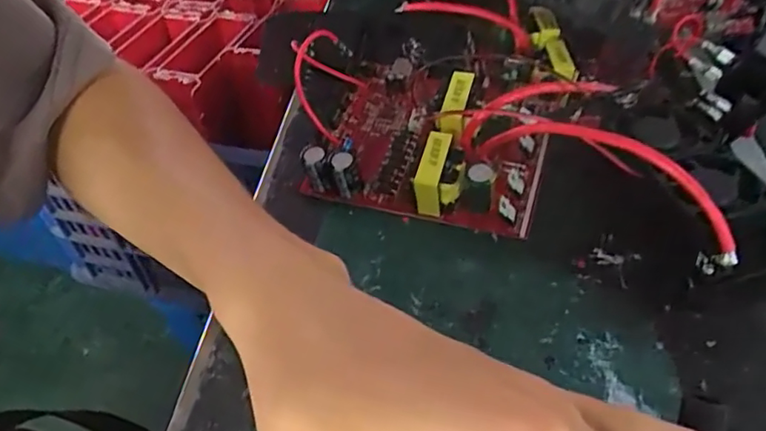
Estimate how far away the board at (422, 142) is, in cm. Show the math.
Opposite edges: (305, 176), (540, 176)
Actual span ≈ 13.2 cm
Span in pixels = 540 − 305 = 235 px
Focal length ≈ 580 px
Distance from the camera = focal length × actual span / span in pixels = 580 × 13.2 / 235 = 32.6 cm
